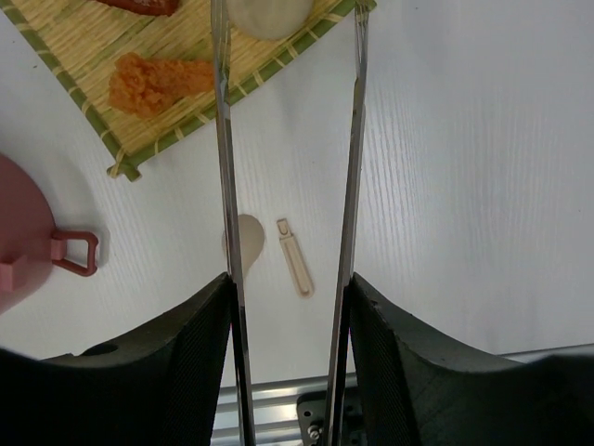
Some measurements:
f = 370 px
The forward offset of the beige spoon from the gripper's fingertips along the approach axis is 111 mm.
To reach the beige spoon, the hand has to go left.
